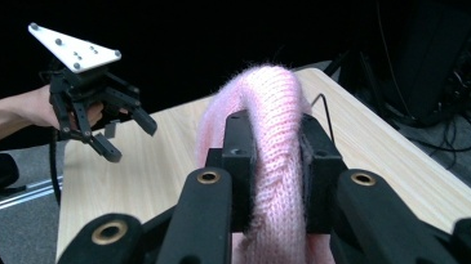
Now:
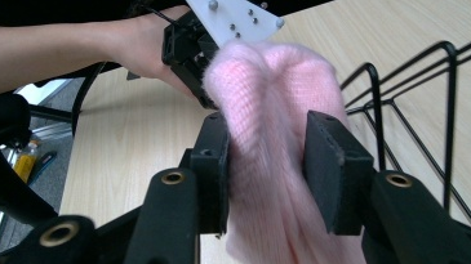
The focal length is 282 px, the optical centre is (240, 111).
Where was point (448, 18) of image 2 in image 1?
[311, 97]
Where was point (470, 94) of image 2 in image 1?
hidden
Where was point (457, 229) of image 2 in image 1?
on the gripper
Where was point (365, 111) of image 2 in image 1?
hidden
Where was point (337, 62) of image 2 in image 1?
hidden
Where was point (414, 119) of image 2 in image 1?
hidden
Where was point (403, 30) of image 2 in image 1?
hidden
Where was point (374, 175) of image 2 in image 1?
on the gripper
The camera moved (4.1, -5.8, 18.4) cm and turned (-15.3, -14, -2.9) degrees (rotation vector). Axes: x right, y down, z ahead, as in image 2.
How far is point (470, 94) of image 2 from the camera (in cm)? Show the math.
Same point in image 1: hidden, so can't triangulate
Estimated depth ~ 29.0 cm
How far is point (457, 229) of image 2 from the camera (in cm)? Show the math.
Same point in image 1: it moves with the camera, so can't triangulate
Estimated depth ~ 5.3 cm
